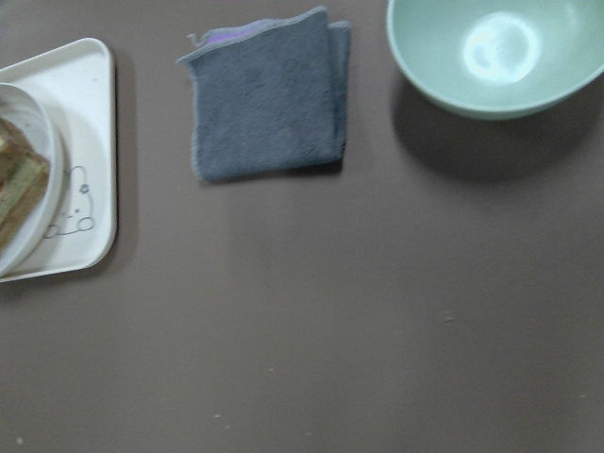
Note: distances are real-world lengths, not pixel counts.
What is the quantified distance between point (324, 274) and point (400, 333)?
0.067 m

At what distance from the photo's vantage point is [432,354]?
283 millimetres

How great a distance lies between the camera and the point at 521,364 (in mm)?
265

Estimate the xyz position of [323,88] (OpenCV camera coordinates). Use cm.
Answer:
(1.5, -10.2, 32.6)

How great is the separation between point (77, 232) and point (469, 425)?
0.352 m

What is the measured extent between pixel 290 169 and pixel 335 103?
60 mm

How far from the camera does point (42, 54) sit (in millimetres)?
437

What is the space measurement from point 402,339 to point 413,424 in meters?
0.053

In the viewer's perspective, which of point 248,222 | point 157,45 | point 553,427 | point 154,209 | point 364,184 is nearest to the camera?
point 553,427

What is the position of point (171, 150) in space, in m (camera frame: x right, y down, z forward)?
(-0.114, -0.065, 0.378)

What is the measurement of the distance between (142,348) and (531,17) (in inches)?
14.83

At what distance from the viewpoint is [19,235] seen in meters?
0.417

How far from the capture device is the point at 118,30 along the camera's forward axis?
0.421 m

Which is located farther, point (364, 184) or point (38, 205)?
point (38, 205)

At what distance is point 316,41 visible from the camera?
0.335 m

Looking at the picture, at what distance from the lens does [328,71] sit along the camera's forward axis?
0.328 meters

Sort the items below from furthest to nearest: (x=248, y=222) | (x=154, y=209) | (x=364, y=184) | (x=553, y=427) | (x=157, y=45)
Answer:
(x=157, y=45), (x=154, y=209), (x=248, y=222), (x=364, y=184), (x=553, y=427)

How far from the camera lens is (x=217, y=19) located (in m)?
0.384

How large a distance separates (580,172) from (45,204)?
43.1 centimetres

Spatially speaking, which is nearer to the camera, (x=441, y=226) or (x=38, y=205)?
(x=441, y=226)

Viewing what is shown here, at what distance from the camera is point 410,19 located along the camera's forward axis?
11.05 inches

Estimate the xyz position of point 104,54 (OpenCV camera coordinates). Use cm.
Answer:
(-19.1, -16.4, 41.8)

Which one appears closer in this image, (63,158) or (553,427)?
(553,427)
